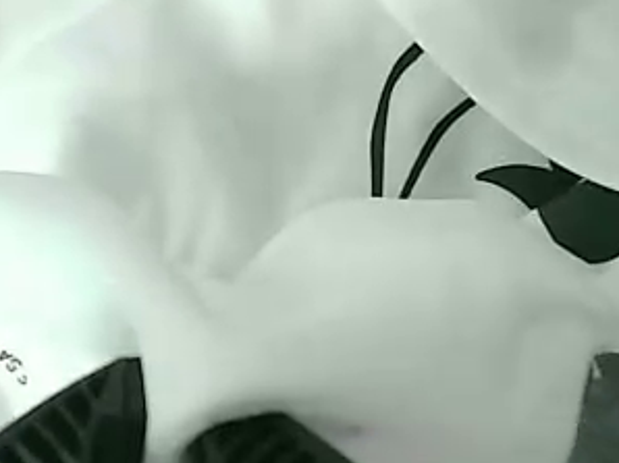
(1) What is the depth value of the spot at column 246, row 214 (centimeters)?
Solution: I'd say 22.7 centimeters.
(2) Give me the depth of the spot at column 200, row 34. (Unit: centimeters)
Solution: Depth: 23.2 centimeters.
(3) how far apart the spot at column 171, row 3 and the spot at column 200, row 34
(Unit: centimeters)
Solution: About 1.1 centimeters, straight-line.
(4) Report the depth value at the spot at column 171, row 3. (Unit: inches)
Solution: Its depth is about 9.2 inches.
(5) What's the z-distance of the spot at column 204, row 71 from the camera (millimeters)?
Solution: I'd estimate 231 millimeters.
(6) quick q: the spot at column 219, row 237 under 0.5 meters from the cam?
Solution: Yes.
